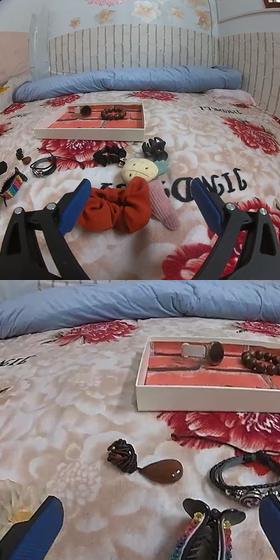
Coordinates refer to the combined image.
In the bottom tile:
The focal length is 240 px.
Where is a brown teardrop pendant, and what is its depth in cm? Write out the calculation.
Position in the image: (161, 473)
Opposite edges: (138, 471), (183, 471)
Size in the image = 183 - 138 = 45 px
Actual size: about 4.1 cm
Distance from the camera = focal length * actual size / size in the image = 240 * 4.1 / 45 = 21.9 cm
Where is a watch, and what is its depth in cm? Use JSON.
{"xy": [210, 351], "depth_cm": 39.2}
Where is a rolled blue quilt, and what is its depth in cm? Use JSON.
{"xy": [179, 299], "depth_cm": 75.2}
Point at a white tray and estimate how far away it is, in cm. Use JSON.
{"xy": [245, 405], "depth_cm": 28.3}
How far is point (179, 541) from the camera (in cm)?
14.2
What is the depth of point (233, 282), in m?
0.815
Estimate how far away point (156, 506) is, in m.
0.190
